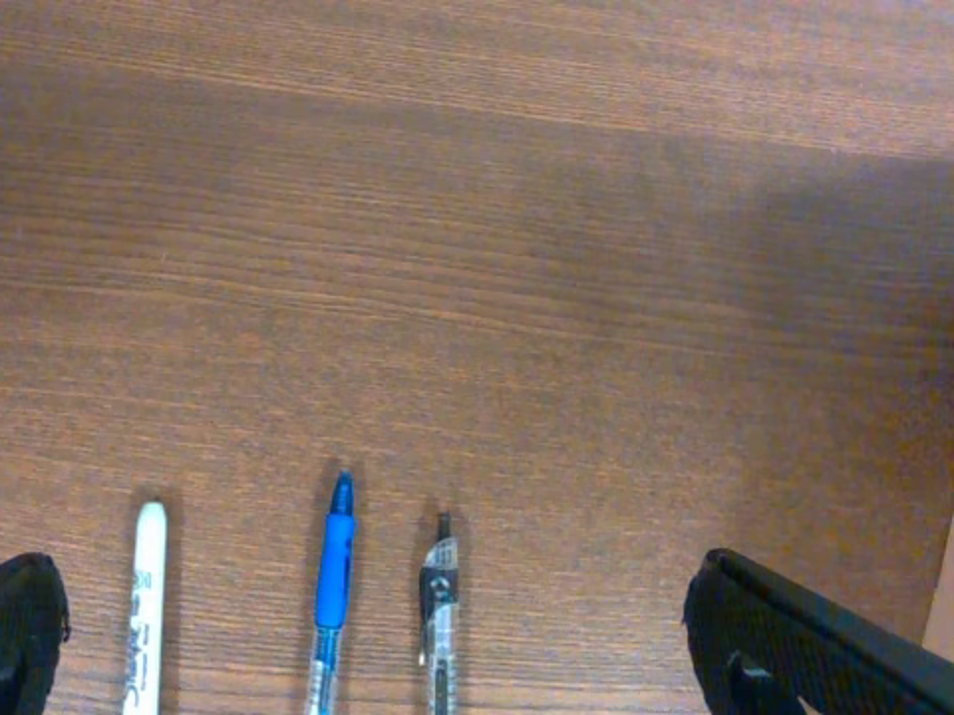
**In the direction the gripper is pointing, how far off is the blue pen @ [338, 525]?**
About 12.1 centimeters

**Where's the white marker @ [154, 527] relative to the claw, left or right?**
Left

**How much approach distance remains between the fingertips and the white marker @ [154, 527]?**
About 12.0 centimeters

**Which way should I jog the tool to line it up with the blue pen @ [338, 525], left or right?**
Left

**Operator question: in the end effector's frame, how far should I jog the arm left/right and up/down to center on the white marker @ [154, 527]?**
Left: 8.8 centimeters, then down: 9.2 centimeters

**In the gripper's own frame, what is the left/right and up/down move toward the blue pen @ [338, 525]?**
Left: 1.8 centimeters, then down: 9.2 centimeters

